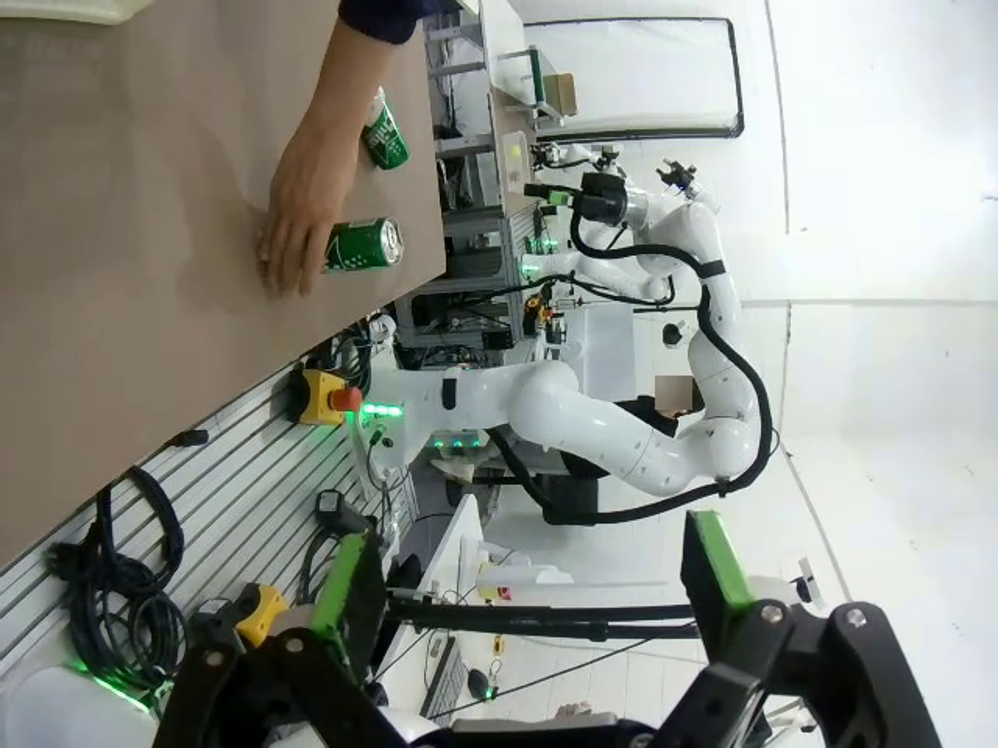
(1) From end to end, how long is the green can located at column 362, row 245?
a: 35 cm b: 8 cm c: 75 cm d: 17 cm
Solution: b
(2) What's the z-distance of the green can located at column 362, row 245 from the camera?
a: 54 cm b: 125 cm c: 83 cm
Solution: a
